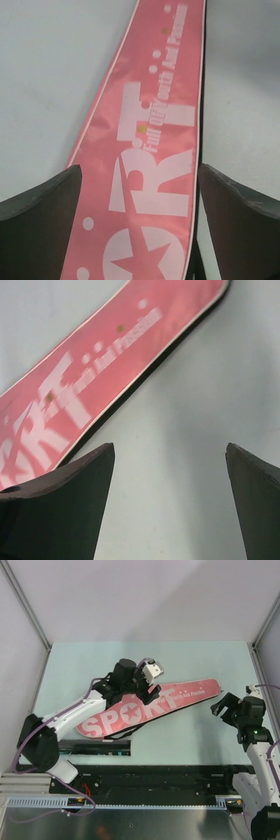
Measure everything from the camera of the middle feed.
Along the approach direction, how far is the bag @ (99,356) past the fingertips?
Around 18.8 cm

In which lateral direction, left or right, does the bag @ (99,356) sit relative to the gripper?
Left

